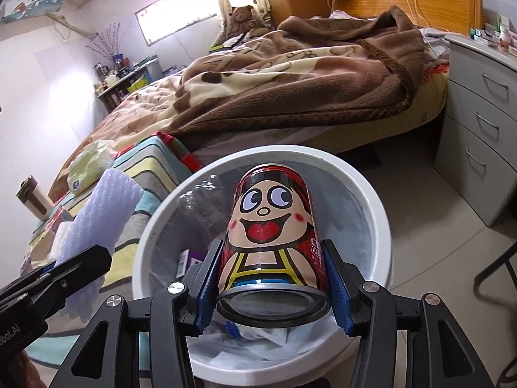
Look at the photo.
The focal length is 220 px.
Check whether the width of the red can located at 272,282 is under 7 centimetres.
Yep.
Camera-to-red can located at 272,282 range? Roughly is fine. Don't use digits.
Seven centimetres.
